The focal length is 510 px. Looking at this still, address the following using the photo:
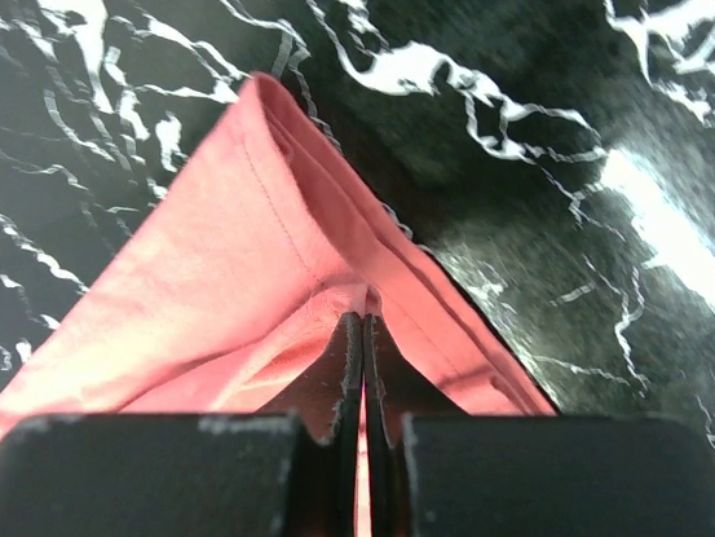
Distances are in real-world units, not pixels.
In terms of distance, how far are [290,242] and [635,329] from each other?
0.126 meters

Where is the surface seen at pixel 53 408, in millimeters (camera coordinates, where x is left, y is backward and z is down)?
(177, -297, 81)

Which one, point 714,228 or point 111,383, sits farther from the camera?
point 111,383

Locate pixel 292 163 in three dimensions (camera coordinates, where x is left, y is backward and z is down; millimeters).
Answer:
(23, -183, -38)

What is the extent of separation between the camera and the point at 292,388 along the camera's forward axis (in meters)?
0.093

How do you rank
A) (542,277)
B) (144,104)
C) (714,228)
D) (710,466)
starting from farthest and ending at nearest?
(144,104), (542,277), (714,228), (710,466)

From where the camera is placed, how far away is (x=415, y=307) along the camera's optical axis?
18.7 centimetres

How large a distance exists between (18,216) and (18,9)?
10.1 cm

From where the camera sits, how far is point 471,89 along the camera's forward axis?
0.159m

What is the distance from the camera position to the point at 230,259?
0.208 meters

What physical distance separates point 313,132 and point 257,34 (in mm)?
39

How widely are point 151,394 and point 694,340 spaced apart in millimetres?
238

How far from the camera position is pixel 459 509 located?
3.1 cm

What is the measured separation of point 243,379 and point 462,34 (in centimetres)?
16.1

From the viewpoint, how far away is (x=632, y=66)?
140 millimetres

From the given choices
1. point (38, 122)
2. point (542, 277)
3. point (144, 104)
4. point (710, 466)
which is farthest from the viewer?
point (38, 122)

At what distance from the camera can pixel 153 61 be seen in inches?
7.75

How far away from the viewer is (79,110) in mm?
220

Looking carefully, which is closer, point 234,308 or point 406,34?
point 406,34

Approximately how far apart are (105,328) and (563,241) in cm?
21.5

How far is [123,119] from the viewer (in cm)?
21.3

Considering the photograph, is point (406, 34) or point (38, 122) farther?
point (38, 122)

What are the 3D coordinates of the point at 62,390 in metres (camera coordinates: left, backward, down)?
(0.166, -0.286, 0.068)
